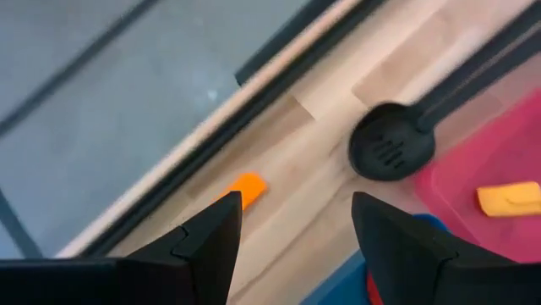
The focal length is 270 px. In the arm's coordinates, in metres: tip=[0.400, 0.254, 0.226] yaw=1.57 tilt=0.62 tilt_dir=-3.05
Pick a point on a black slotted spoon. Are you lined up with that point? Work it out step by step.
Black slotted spoon: pixel (391, 148)
Spot straight below the gripper: (295, 221)
Error right in the image ≈ 0.107 m
Error up in the image ≈ 0.076 m
Image right, in the arm's axes = (cos(yaw), sin(yaw)) = (cos(1.57), sin(1.57)) = (0.001, 1.000)
Image up, in the arm's axes = (-sin(yaw), cos(yaw)) = (-1.000, 0.001)
Move = error right * image right + error up * image up = 0.107 * (0.001, 1.000) + 0.076 * (-1.000, 0.001) = (-0.076, 0.107) m
New position = tip + move = (0.400, 0.254) + (-0.076, 0.107) = (0.324, 0.361) m
Distance to move = sqrt((-0.076)^2 + 0.107^2) = 0.131 m
Lined up (within 0.02 m)? 0.131 >= 0.02, so no
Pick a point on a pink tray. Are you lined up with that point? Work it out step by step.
Pink tray: pixel (494, 159)
Spot straight below the gripper: (295, 221)
Error right in the image ≈ 0.222 m
Error up in the image ≈ 0.065 m
Image right, in the arm's axes = (cos(yaw), sin(yaw)) = (cos(1.57), sin(1.57)) = (0.001, 1.000)
Image up, in the arm's axes = (-sin(yaw), cos(yaw)) = (-1.000, 0.001)
Move = error right * image right + error up * image up = 0.222 * (0.001, 1.000) + 0.065 * (-1.000, 0.001) = (-0.065, 0.222) m
New position = tip + move = (0.400, 0.254) + (-0.065, 0.222) = (0.335, 0.476) m
Distance to move = sqrt((-0.065)^2 + 0.222^2) = 0.231 m
Lined up (within 0.02 m)? 0.231 >= 0.02, so no
